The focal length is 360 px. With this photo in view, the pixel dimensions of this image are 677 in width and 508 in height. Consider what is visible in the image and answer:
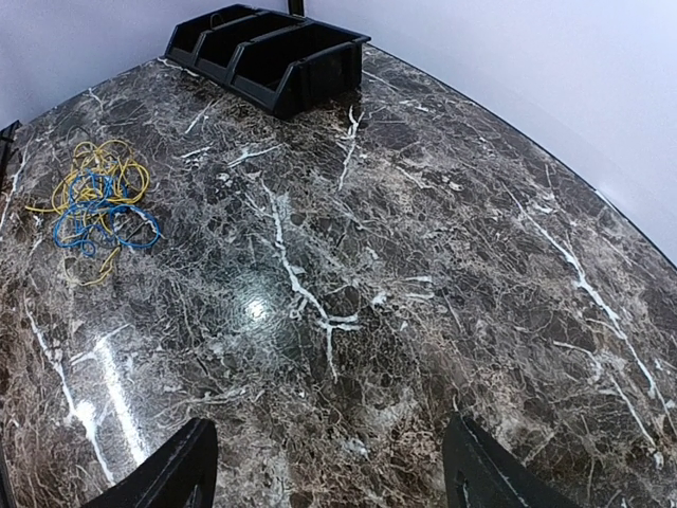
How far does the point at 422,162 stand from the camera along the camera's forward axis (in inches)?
15.60

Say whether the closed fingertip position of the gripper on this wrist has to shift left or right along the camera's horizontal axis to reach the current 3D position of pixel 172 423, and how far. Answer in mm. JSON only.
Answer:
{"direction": "left", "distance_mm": 117}

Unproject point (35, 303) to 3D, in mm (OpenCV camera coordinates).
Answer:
(-312, 51, 297)

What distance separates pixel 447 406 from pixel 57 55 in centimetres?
89.2

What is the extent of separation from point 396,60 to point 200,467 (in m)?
0.640

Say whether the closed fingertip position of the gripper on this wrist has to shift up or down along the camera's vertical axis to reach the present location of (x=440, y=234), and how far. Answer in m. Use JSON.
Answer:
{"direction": "up", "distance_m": 0.072}

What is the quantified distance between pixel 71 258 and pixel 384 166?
0.365 meters

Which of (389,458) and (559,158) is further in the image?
(559,158)

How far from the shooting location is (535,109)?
1.403ft

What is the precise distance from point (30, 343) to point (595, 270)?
1.890 feet

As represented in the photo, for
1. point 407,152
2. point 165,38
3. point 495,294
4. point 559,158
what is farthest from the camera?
point 165,38

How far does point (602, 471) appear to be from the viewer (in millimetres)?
194

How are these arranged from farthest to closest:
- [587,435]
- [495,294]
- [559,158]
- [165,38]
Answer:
[165,38], [559,158], [495,294], [587,435]

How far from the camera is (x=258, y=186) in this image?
37.9 cm

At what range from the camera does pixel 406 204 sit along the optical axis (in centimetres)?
35.8

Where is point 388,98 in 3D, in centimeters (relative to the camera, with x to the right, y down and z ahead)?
(8.6, -22.2, 48.1)

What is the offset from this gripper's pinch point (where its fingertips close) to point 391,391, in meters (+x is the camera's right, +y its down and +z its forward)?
(0.046, 0.047, 0.157)

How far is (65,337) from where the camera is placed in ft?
0.903

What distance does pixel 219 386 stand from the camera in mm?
255

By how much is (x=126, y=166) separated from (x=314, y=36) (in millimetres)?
343

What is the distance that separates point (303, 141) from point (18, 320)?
1.279 feet

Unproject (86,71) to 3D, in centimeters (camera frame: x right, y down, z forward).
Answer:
(-53.0, -40.1, 60.0)

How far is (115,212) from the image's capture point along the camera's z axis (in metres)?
0.367

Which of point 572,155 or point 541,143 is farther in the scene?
point 541,143

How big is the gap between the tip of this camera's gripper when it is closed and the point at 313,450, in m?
0.157

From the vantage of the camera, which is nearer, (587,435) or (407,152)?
(587,435)

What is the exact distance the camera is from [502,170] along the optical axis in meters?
0.389
